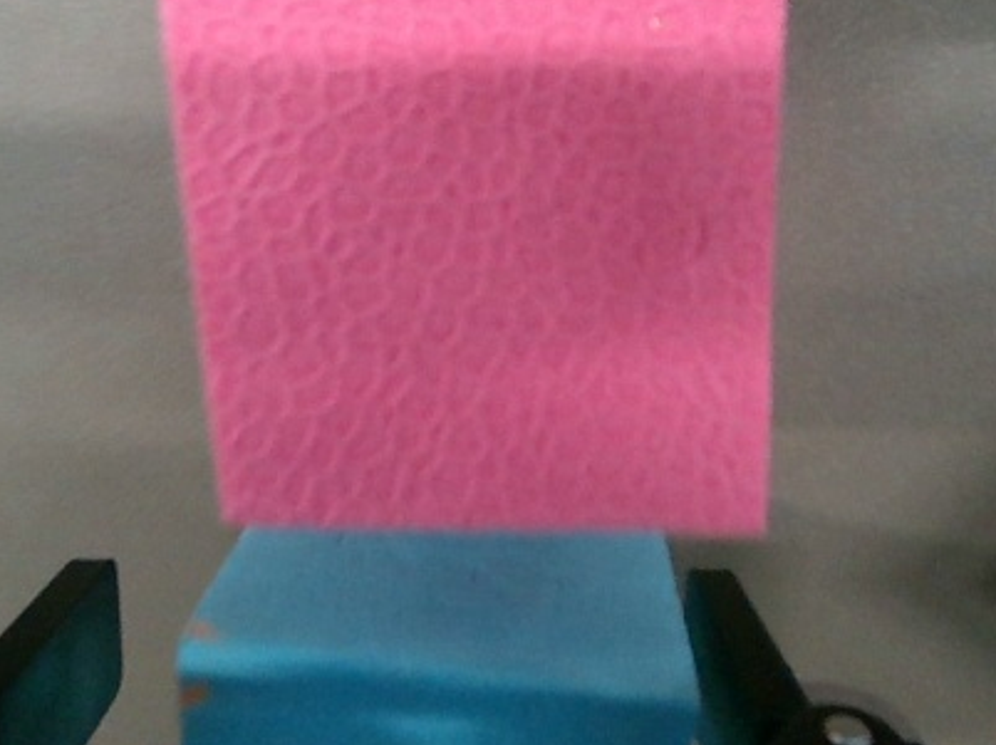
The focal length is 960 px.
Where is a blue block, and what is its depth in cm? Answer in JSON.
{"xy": [432, 689], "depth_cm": 10.9}
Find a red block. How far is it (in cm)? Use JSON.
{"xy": [469, 243], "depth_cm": 9.4}
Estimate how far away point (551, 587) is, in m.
0.123
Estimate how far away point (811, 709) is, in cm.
11.1
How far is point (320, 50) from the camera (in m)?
0.091
